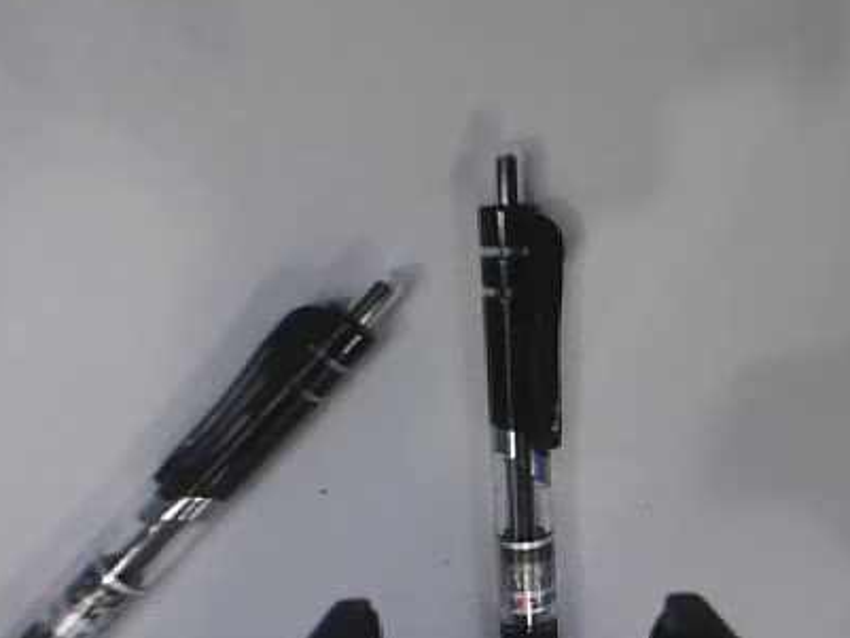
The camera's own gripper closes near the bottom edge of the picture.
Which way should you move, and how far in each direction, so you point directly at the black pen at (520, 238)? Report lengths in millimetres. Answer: right 4; up 22
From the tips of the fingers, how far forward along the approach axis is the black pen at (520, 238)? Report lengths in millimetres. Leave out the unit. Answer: 90
